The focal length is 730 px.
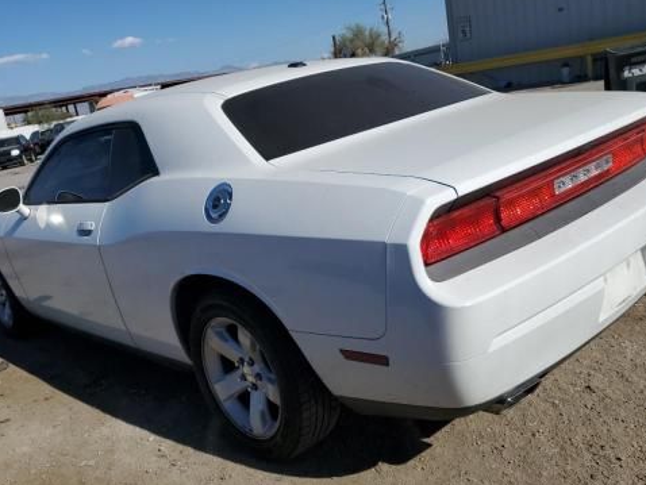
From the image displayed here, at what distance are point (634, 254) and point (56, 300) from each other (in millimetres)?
3161

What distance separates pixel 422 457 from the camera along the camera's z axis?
9.79ft

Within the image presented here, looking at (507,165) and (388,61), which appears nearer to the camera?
(507,165)

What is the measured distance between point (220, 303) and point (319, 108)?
1.01m

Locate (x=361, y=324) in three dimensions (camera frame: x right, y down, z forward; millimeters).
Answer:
(126, 271, 2399)

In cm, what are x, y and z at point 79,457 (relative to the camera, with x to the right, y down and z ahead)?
(-118, 104, 350)

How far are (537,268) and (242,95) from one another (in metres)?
1.68

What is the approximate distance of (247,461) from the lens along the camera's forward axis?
3192 mm

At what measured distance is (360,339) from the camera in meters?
2.43

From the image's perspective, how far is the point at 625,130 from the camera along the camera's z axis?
9.69ft

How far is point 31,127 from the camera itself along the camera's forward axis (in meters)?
65.3

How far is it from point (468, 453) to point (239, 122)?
169cm

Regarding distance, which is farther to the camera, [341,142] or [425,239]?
[341,142]

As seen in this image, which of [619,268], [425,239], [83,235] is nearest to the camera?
[425,239]

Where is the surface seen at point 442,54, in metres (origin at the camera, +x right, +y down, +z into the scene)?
(4.56, -7.15, 28.35)

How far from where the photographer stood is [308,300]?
254 centimetres

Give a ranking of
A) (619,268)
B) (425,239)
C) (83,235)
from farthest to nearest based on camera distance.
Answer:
(83,235), (619,268), (425,239)

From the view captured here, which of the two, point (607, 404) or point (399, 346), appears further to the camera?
point (607, 404)

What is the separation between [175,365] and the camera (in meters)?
3.52

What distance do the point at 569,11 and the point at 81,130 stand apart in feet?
66.7

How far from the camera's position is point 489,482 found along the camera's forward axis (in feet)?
8.93

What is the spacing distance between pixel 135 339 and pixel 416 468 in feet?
5.15

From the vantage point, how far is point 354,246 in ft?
7.68
